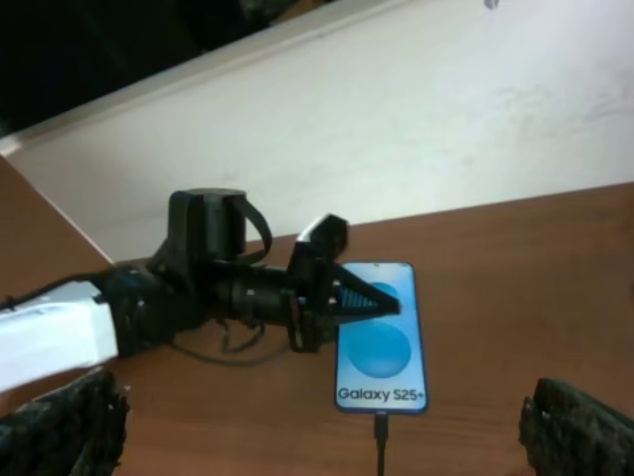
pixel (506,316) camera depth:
58.0 cm.
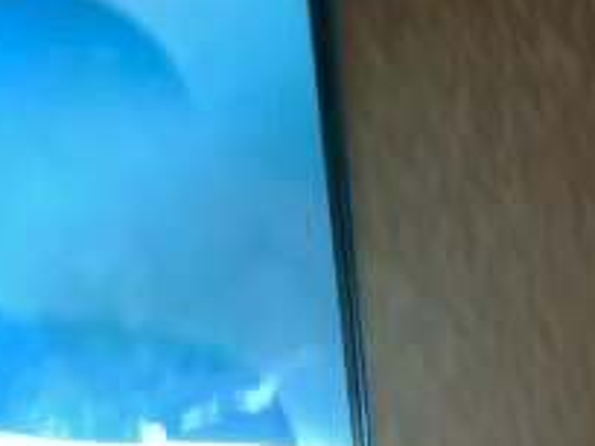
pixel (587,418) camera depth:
16.3 cm.
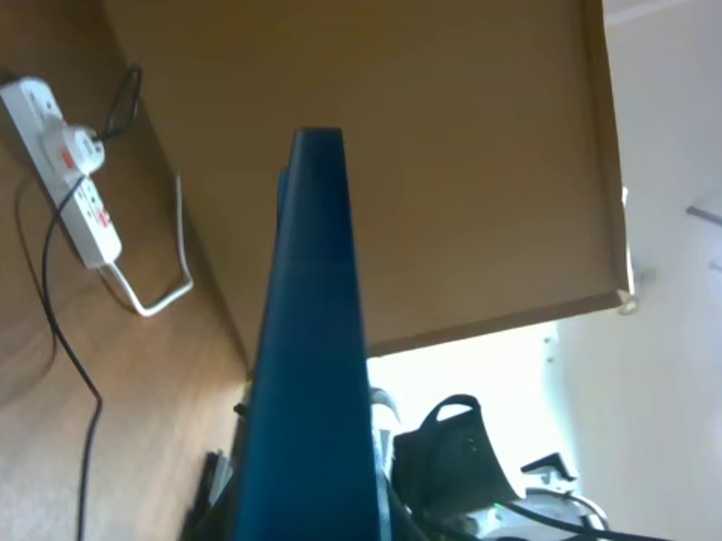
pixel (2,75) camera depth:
47.3 cm.
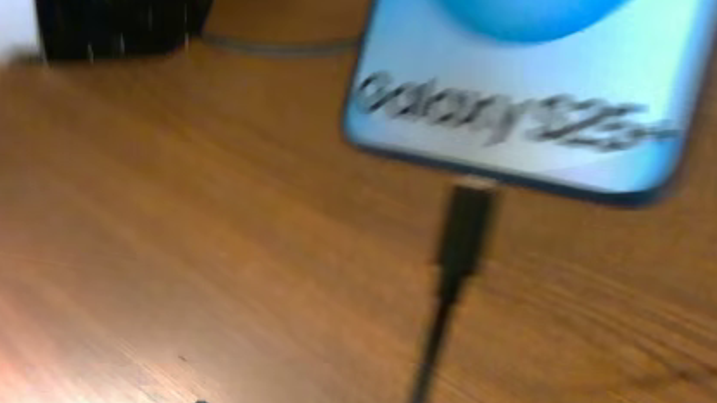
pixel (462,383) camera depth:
33.2 cm.
